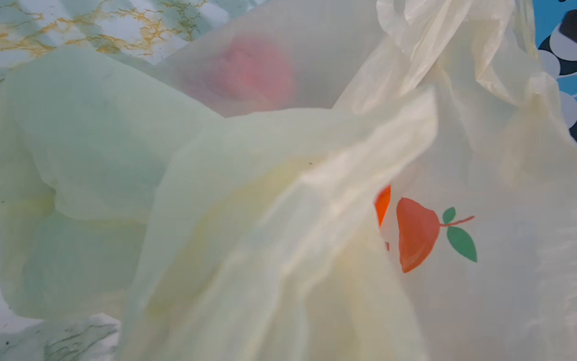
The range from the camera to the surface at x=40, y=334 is 16.4 cm.
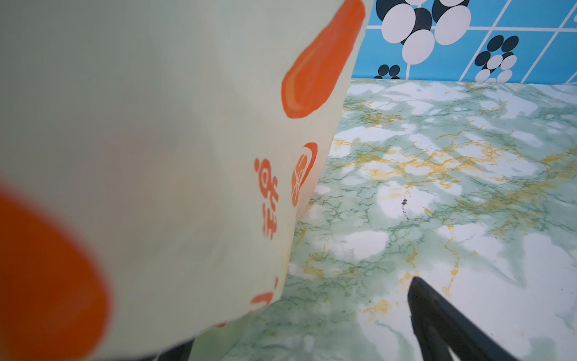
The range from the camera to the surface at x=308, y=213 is 20.4 cm.
